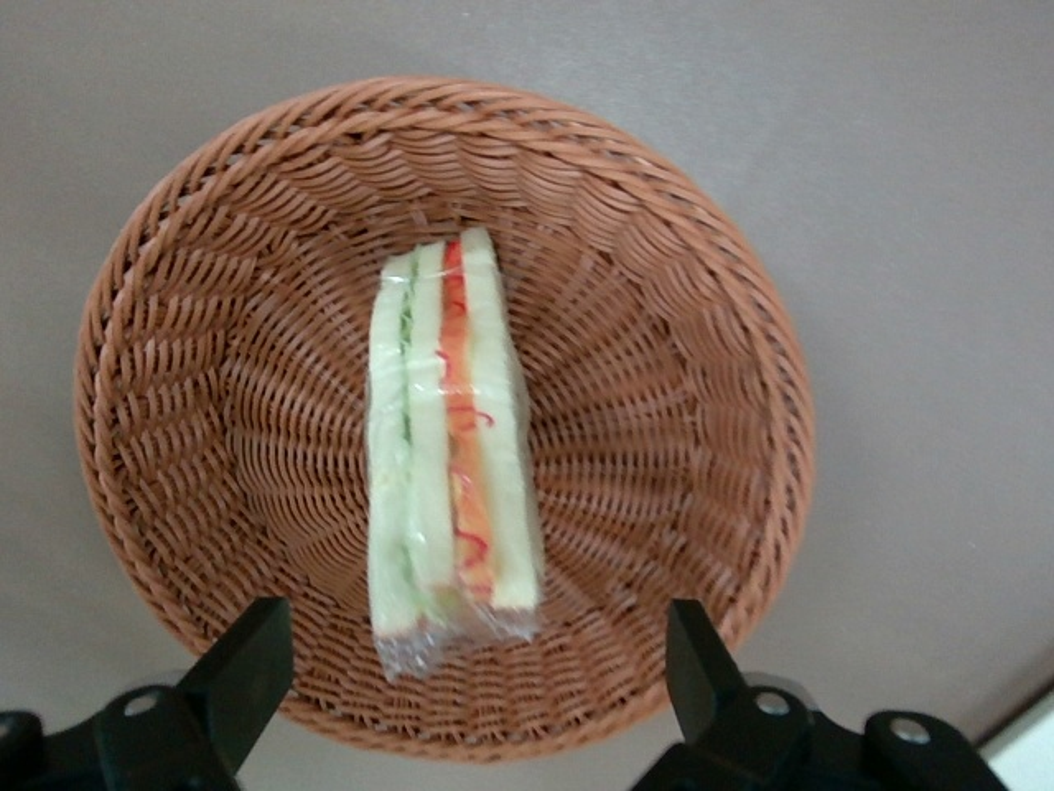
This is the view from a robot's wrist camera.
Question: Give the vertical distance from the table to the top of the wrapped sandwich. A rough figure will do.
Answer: Measured up from the table, the highest point of the wrapped sandwich is at 134 mm.

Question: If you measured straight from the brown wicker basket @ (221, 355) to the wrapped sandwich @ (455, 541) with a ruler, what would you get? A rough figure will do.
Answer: The wrapped sandwich @ (455, 541) lies at a distance from the brown wicker basket @ (221, 355) of about 165 mm.

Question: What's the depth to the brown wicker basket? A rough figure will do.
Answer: The brown wicker basket has a depth from the camera of 287 mm.

